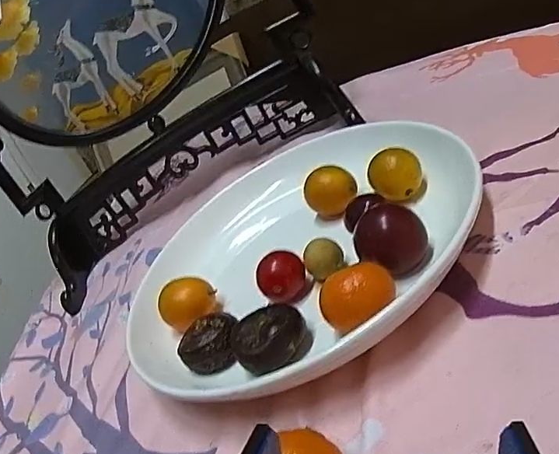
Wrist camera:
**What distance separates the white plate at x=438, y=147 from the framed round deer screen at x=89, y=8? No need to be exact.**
39 cm

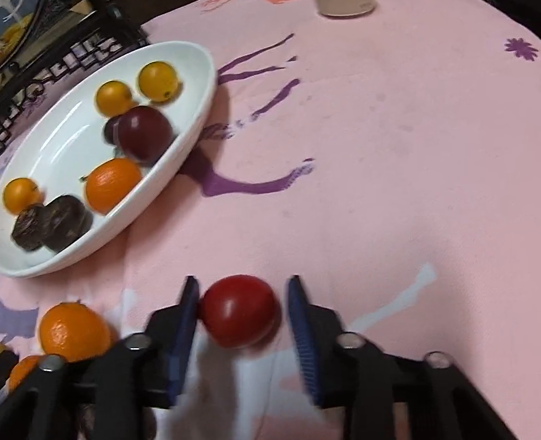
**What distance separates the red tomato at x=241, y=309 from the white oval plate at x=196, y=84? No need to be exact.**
18 cm

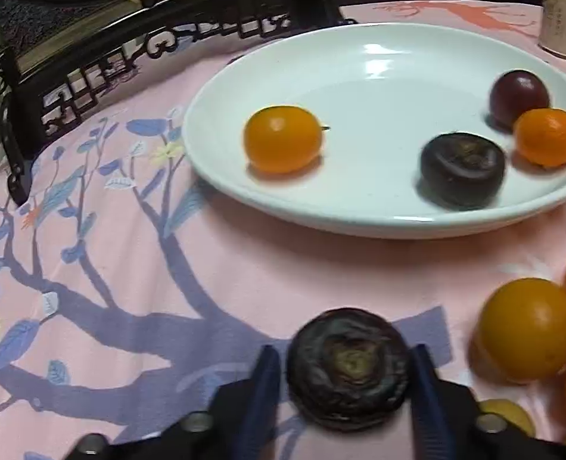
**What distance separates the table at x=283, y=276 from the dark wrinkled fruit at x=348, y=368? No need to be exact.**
6 cm

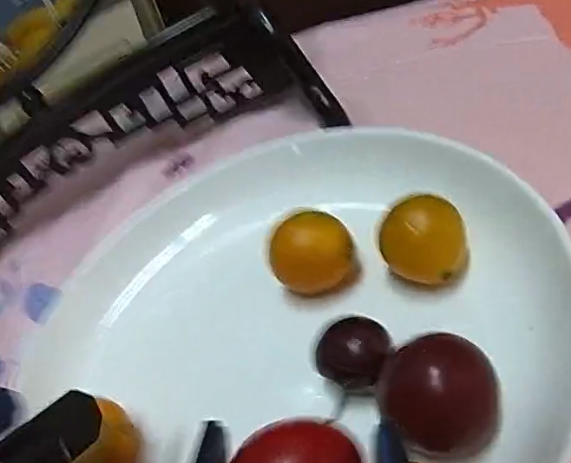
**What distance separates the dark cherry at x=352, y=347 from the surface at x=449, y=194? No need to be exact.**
9 cm

